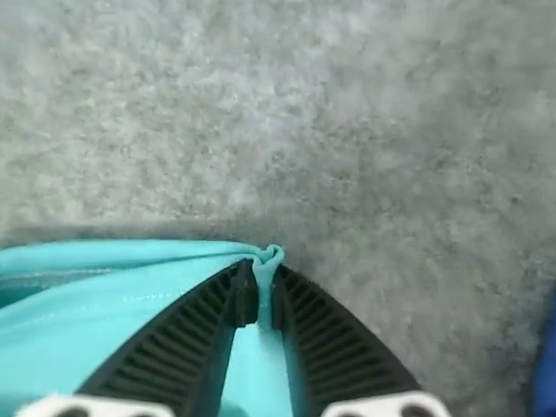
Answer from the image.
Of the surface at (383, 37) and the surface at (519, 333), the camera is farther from the surface at (519, 333).
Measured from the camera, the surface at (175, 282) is 13 centimeters away.
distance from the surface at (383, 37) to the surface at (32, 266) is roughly 12 centimeters
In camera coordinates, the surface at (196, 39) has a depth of 12 centimeters.
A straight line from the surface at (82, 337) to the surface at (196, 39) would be 9 centimeters long.
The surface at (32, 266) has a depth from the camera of 13 centimeters.
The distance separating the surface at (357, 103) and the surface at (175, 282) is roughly 8 centimeters.
